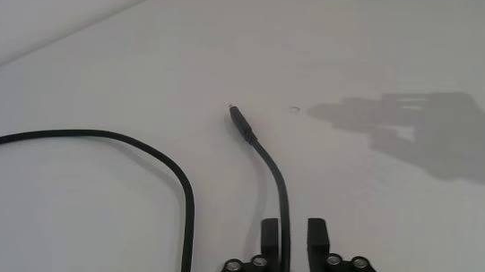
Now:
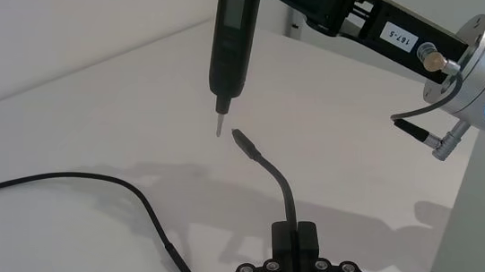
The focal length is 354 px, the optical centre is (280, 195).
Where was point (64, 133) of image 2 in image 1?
[123, 69]
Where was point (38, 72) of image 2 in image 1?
[88, 4]
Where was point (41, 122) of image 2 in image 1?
[96, 59]
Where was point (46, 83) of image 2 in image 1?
[97, 19]
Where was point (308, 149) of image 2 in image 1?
[425, 70]
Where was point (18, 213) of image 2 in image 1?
[81, 160]
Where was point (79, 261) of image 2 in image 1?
[160, 216]
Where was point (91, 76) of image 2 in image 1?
[146, 9]
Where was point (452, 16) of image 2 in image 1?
out of view
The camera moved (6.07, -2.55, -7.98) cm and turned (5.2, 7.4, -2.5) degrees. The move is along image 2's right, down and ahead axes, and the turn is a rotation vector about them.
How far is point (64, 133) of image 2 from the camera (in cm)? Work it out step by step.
In image 1: (123, 69)
Lens distortion: small
Without the rotation = (123, 69) rotated by (-5.2, -7.4, 2.5) degrees = (76, 89)
Disparity in y = 89 - 133 = -44 px
Pixels from centre = 89 - 195 = -106 px
Depth = (focal length · move down - pixels from centre · move ahead) / disparity = (354 · (-2.55) - (-106) · (-7.98)) / (-44) = (-902.7 - 845.88) / (-44) = -1748.58 / (-44) = 39.7 cm
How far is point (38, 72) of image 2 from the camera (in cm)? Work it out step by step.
In image 1: (88, 4)
Lens distortion: small
Without the rotation = (88, 4) rotated by (-5.2, -7.4, 2.5) degrees = (43, 21)
Disparity in y = 21 - 72 = -51 px
Pixels from centre = 21 - 195 = -174 px
Depth = (focal length · move down - pixels from centre · move ahead) / disparity = (354 · (-2.55) - (-174) · (-7.98)) / (-51) = (-902.7 - 1388.52) / (-51) = -2291.22 / (-51) = 44.9 cm
